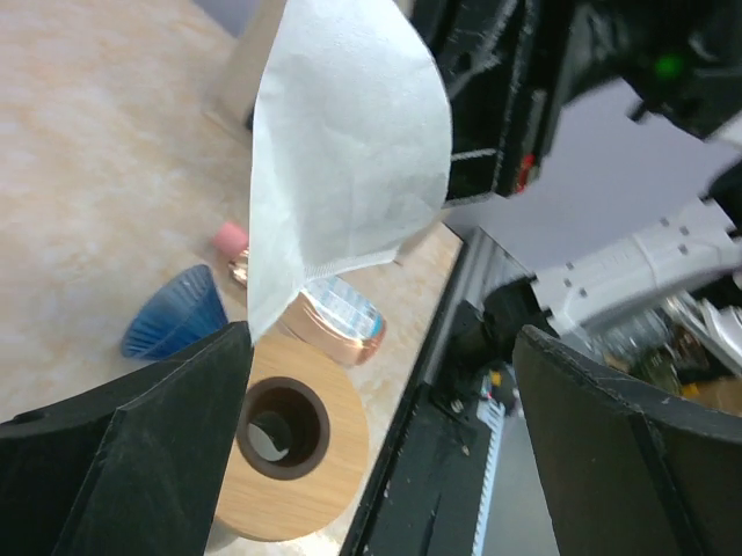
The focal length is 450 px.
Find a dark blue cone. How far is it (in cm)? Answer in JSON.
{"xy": [189, 324], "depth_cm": 34.8}
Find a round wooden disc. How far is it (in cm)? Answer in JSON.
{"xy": [263, 509], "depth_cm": 23.8}
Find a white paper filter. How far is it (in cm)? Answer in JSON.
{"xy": [351, 126], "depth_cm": 15.3}
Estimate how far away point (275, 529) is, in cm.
23.6
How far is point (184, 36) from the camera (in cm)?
65.4
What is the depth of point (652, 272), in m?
0.452
